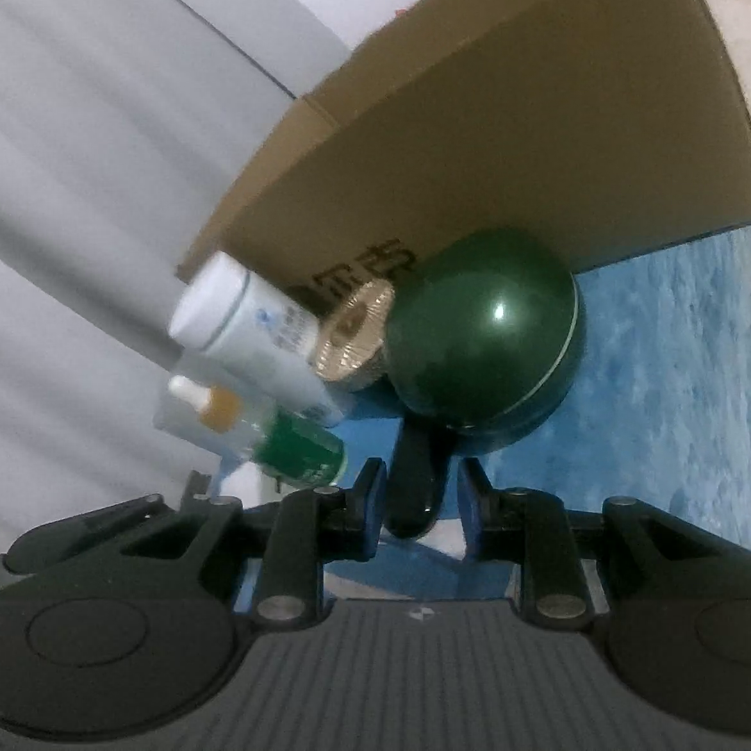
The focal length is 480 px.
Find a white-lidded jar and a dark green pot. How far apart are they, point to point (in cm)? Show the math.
White-lidded jar: at (235, 318), depth: about 21.4 cm
Dark green pot: at (484, 338), depth: about 15.6 cm
Offset across the image: about 10.9 cm
Depth offset = 21.4 - 15.6 = 5.8 cm
Straight-line distance = sqrt(offset across the image^2 + depth offset^2) = sqrt(10.9^2 + 5.8^2) = 12.3 cm
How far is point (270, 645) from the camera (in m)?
0.048
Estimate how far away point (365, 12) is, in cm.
105.8
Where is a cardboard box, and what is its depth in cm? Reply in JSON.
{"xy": [559, 93], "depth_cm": 13.5}
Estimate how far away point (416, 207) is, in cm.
19.4
